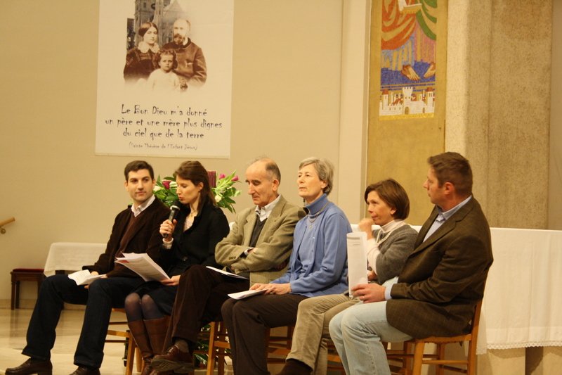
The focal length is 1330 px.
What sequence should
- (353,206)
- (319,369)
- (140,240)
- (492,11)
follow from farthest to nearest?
1. (353,206)
2. (492,11)
3. (140,240)
4. (319,369)

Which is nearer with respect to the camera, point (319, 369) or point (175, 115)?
point (319, 369)

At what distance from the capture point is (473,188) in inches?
424

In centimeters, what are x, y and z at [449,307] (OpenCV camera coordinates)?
(73, 52, 577)

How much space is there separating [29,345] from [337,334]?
7.80 ft

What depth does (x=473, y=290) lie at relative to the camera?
580cm

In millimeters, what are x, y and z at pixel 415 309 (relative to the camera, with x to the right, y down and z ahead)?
(576, 520, 5712)

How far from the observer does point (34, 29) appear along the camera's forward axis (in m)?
14.3

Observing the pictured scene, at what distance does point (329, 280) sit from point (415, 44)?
5504 millimetres

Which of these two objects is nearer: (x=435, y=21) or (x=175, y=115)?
(x=435, y=21)

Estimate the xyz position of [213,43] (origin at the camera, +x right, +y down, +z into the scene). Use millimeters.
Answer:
(-722, -1526, 14207)

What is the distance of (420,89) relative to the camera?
38.4 ft

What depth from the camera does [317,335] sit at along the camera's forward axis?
249 inches

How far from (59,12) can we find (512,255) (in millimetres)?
8389

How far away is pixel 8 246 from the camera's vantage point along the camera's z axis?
14180 millimetres

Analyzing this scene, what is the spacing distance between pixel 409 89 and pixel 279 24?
2721mm

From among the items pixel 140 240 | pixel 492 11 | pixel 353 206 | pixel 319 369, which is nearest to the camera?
pixel 319 369

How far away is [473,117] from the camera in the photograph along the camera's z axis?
10.9 metres

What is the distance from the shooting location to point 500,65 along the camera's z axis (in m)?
11.0

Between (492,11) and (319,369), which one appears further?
(492,11)

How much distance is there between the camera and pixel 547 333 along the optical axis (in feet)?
23.4

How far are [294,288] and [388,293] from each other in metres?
0.89

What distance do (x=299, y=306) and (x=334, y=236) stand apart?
1.72 ft
